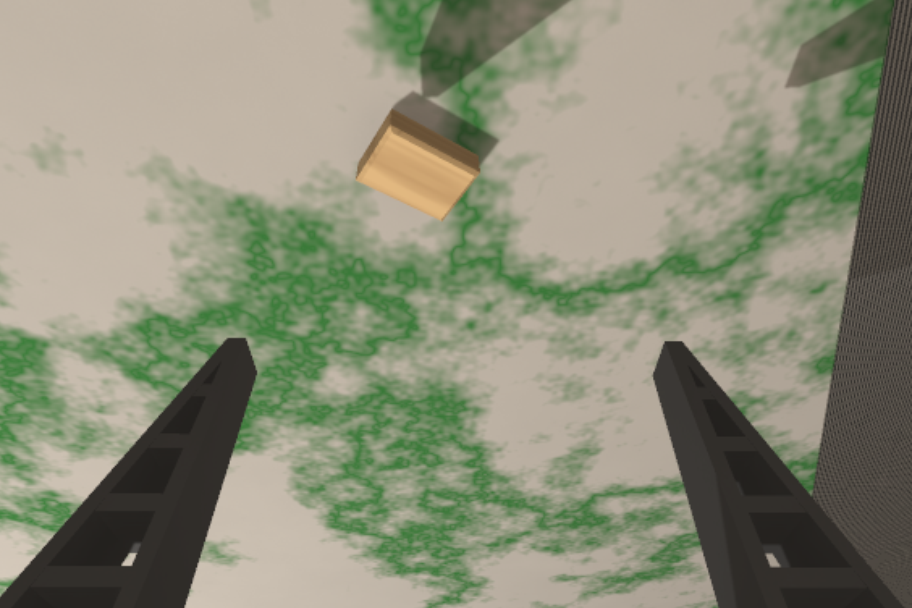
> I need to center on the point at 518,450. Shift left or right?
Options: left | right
right
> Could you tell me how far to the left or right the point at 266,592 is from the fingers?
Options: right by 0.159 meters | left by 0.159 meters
left by 0.159 meters
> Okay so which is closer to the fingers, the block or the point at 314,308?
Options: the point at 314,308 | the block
the block
